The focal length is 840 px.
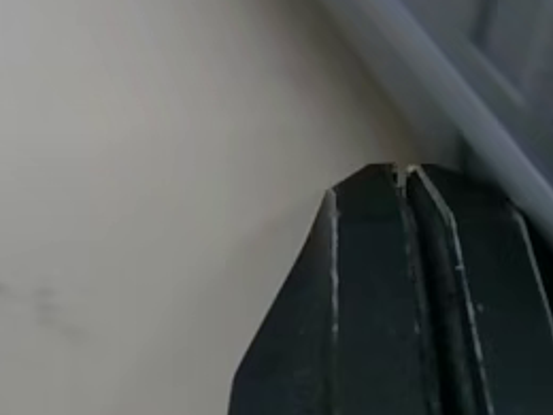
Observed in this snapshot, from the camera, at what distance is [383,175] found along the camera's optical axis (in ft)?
0.254

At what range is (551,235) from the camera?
0.067 meters

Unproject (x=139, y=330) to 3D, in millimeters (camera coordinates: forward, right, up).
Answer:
(95, -15, -14)

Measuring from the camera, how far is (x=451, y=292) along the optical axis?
0.062 meters

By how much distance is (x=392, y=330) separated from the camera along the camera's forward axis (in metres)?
0.060

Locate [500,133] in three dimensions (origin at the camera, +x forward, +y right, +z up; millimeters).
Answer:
(72, 20, 7)

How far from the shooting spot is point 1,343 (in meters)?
0.095

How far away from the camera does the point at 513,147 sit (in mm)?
71

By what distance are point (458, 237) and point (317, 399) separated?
0.018 metres

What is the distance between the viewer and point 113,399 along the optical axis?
0.296 ft

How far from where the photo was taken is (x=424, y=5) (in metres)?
0.078

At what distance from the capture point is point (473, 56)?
0.073 metres

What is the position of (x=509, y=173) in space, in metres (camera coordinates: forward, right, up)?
(0.071, 0.020, 0.003)
